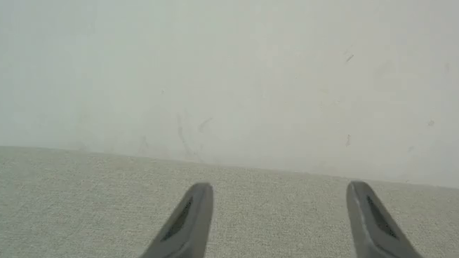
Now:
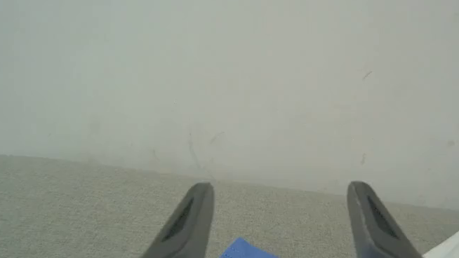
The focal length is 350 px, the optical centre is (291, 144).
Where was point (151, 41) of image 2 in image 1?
[138, 30]
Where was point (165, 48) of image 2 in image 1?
[152, 36]
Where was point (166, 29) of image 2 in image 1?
[152, 17]
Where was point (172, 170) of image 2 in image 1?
[163, 156]
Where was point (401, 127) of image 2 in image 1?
[384, 108]
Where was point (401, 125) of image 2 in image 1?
[384, 107]
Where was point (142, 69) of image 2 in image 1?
[129, 57]
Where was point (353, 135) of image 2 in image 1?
[338, 118]
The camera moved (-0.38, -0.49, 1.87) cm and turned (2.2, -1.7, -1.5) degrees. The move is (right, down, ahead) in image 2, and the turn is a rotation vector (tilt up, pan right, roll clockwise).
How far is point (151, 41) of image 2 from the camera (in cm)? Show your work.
Same point in image 1: (138, 30)
Lens distortion: small
Corrected for the turn = (138, 30) rotated by (-2.2, 1.7, 1.5) degrees = (155, 42)
Shift in x = 155 − 151 = 4 px, too small to triangulate
Estimated depth ≈ 46.1 cm
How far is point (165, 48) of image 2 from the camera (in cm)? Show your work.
Same point in image 1: (152, 36)
Lens distortion: small
Corrected for the turn = (152, 36) rotated by (-2.2, 1.7, 1.5) degrees = (168, 48)
Shift in x = 168 − 165 = 3 px, too small to triangulate
Estimated depth ≈ 46.4 cm
